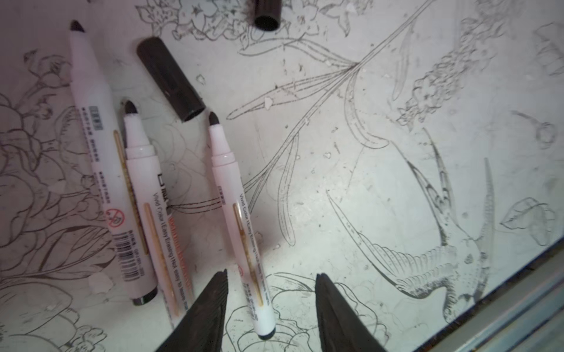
> I need to know whether the white pen at pixel (226, 166) is less than 3 cm from the hand's fingertips.
nope
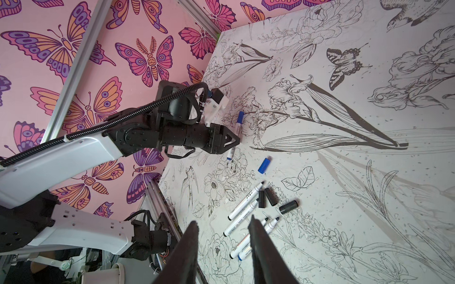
> I need to know whether the pen at pixel (252, 195) is less than 10 cm from the hand's fingertips.
nope
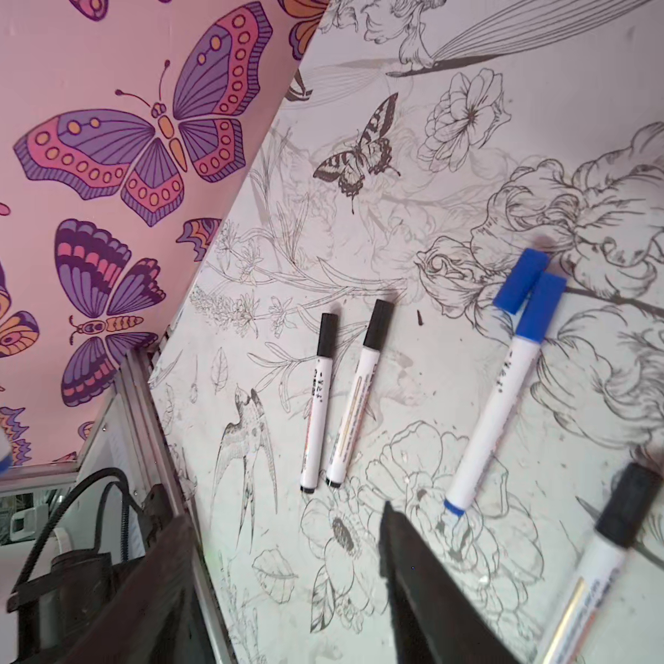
> I need to know whether the pen at pixel (327, 330) is less than 30 cm from the hand's fingertips.
yep
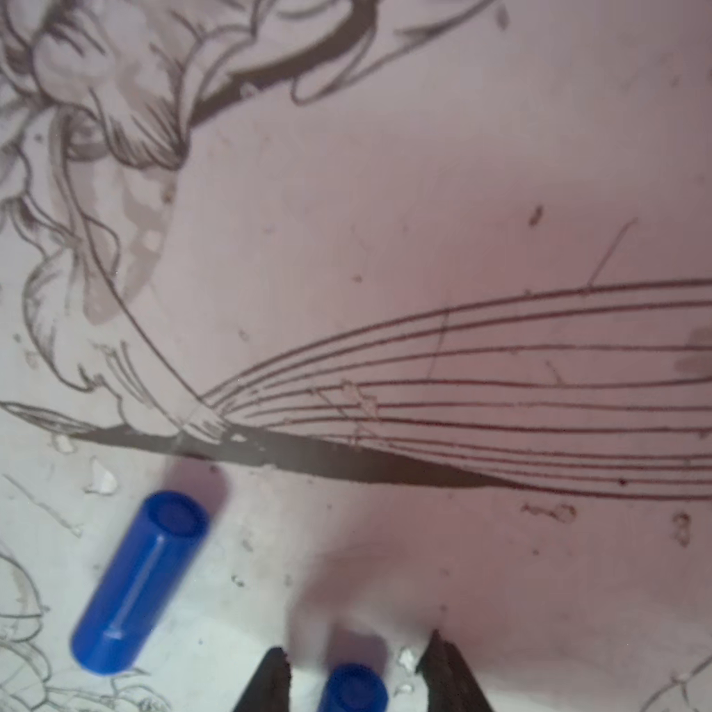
> I need to know whether the blue cap at pixel (170, 526) is less than 3.1 cm from the hand's fingertips.
nope
